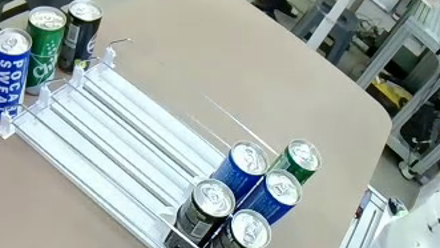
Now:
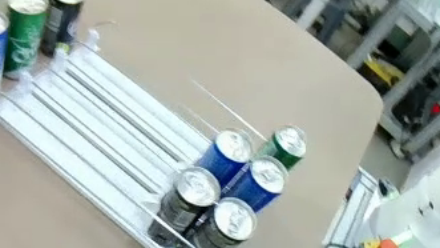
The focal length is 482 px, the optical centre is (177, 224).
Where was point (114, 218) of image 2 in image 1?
[131, 230]
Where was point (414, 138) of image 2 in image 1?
[422, 159]
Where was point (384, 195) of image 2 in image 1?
[394, 213]
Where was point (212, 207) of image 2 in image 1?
[227, 218]
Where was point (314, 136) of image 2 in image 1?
[325, 152]
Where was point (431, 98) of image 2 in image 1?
[439, 119]
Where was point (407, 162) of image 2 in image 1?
[416, 183]
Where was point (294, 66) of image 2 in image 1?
[305, 84]
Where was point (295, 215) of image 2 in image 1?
[308, 227]
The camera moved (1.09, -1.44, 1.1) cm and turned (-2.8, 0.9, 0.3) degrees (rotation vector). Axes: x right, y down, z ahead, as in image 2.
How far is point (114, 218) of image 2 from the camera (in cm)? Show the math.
Match in image 1: (131, 230)
Lens distortion: small
With the camera's turn undone = (131, 230) rotated by (2.8, -0.9, -0.3) degrees = (123, 207)
Parallax in y = 207 - 218 = -11 px
Pixels from centre = 207 - 224 = -17 px
Depth = (focal length * move down - pixels from centre * move ahead) / parallax = (482 * (-1.44) - (-17) * 1.1) / (-11) = (-694.08 - (-18.7)) / (-11) = -675.38 / (-11) = 61.4 cm
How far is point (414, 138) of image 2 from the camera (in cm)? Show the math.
Match in image 1: (422, 159)
Lens distortion: too large to triangulate
Depth by eye: about 236.0 cm
